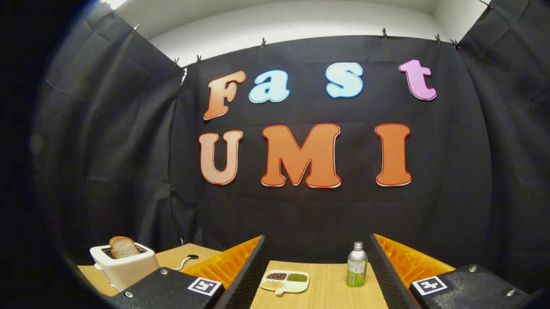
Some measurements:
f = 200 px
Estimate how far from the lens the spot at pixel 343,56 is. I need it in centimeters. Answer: It's 97.1 cm away.
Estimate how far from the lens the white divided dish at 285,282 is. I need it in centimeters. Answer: It's 53.2 cm away.
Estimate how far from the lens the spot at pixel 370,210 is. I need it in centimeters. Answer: It's 74.9 cm away.
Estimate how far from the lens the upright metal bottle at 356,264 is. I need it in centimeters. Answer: It's 45.5 cm away.
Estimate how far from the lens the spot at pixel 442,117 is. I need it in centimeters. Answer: It's 70.8 cm away.
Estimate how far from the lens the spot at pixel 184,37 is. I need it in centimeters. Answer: It's 197.5 cm away.
